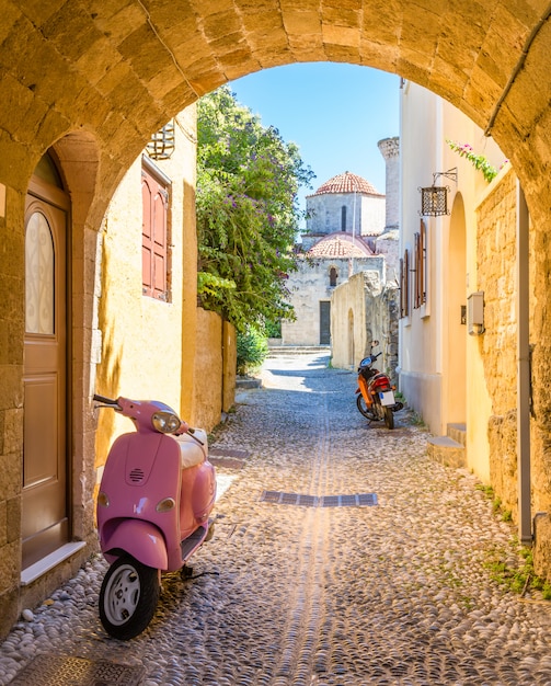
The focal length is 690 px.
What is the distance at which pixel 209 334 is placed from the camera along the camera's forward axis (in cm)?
995

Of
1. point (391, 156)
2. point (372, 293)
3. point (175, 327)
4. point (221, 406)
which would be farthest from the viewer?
point (391, 156)

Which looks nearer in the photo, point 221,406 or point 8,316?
point 8,316

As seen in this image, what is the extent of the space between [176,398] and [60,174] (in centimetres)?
354

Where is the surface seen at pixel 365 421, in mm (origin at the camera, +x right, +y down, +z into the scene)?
(1473, 1284, 11250)

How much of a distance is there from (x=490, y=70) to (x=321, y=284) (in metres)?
33.5

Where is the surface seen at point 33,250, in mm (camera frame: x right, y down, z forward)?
(-1370, -524, 3883)

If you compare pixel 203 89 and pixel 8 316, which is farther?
pixel 203 89

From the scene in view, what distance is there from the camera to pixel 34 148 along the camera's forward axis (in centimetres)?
334

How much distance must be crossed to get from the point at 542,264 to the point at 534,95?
962 millimetres

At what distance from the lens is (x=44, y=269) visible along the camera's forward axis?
4.02 meters

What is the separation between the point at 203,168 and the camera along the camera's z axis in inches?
400

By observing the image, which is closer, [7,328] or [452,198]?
[7,328]

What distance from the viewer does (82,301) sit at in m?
4.29

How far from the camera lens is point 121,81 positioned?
386cm

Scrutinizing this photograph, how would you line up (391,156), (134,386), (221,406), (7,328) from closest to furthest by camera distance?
(7,328)
(134,386)
(221,406)
(391,156)

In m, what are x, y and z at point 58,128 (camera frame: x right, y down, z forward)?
(-1.11, -1.09, 3.50)

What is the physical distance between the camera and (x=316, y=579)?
4129mm

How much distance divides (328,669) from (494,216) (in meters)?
4.00

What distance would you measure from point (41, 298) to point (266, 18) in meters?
2.06

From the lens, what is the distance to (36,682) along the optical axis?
279 centimetres

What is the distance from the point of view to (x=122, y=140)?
4410 mm

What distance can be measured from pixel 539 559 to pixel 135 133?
361cm
